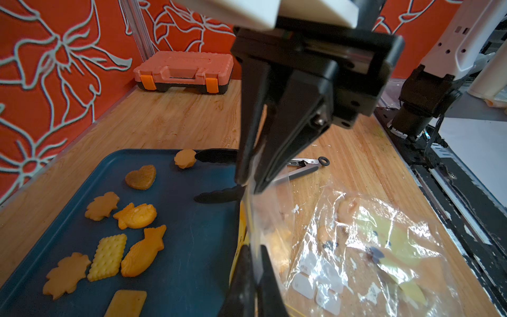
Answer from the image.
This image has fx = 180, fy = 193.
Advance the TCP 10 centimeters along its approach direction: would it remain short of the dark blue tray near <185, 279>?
nope
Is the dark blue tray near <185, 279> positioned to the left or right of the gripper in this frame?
Confirmed: left.
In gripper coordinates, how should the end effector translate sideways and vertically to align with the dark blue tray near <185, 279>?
Move the gripper 8.8 centimeters left and 14.2 centimeters down.
